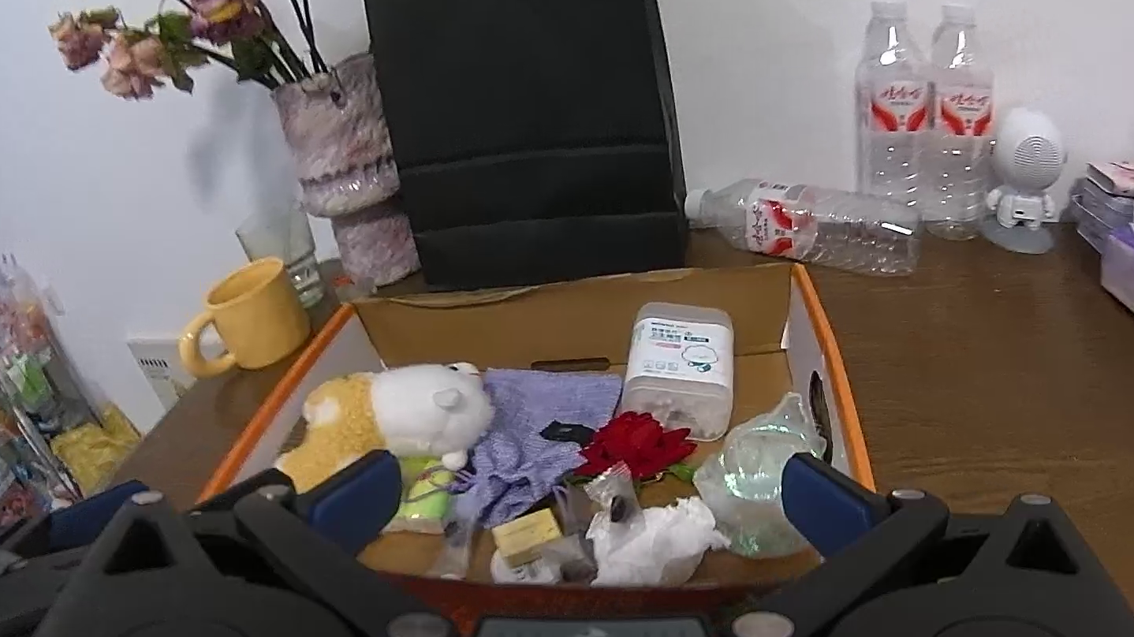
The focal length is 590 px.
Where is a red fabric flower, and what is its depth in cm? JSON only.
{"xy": [636, 443], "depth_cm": 30.5}
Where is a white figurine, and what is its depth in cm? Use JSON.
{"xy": [1020, 180], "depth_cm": 43.6}
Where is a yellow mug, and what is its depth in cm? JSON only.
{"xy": [251, 324], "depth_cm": 49.2}
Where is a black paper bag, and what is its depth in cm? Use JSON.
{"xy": [520, 105], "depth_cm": 46.7}
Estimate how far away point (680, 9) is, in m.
0.494
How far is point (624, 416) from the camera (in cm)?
32.1
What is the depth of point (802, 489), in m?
0.121
